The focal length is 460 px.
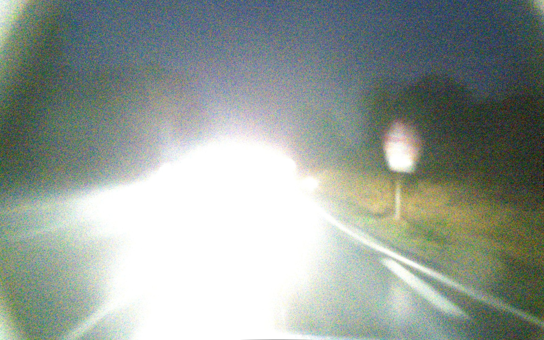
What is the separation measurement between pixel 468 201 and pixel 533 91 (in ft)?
14.0

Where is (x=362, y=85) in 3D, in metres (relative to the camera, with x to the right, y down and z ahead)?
(2.59, -2.34, 13.82)

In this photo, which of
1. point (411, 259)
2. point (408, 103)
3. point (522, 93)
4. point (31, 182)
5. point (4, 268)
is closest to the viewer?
point (4, 268)

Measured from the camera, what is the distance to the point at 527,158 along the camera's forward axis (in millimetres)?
13079

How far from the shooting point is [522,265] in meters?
7.78

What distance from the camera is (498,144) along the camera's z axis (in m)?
13.8

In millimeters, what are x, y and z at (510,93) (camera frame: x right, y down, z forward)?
(6880, -2061, 13428)

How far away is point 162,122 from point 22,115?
38.3ft

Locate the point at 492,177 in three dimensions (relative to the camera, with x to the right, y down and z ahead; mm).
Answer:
(6912, 300, 14659)

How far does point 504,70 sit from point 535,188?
3.32m

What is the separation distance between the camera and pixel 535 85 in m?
12.2

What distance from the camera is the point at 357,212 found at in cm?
1671

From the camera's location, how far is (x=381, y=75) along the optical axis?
1373 cm

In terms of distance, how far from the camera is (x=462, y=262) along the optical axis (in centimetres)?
815

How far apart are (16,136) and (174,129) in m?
13.7

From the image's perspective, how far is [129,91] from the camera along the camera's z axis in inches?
1968

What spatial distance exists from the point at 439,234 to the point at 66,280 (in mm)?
9176

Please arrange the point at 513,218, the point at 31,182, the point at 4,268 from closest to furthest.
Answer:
the point at 4,268 → the point at 513,218 → the point at 31,182

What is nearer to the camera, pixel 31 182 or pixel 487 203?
pixel 487 203

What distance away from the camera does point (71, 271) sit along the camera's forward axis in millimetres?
7006

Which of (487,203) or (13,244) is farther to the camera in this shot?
(487,203)

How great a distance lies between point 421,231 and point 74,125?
27069mm

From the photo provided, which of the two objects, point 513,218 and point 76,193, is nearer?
point 513,218
